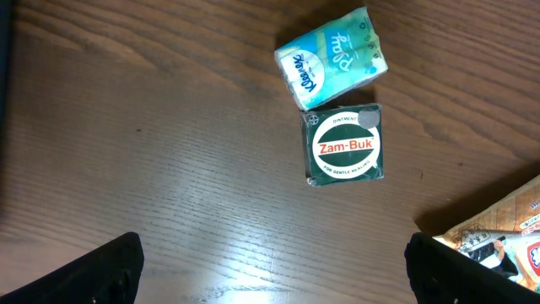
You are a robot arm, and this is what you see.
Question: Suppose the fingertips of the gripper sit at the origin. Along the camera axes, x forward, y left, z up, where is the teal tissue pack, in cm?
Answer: 10.7, -4.4, 10.1

